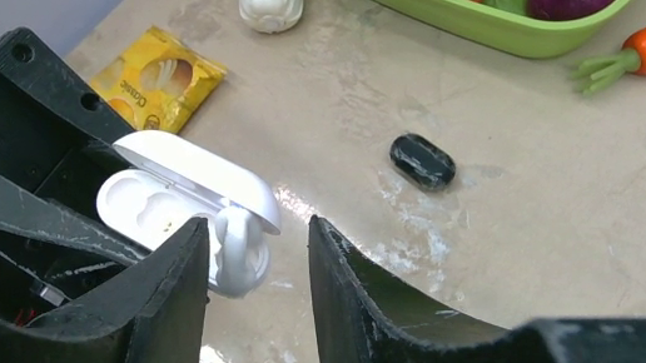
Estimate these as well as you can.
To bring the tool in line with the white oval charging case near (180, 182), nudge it left.
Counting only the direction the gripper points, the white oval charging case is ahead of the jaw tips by 2.2 cm.
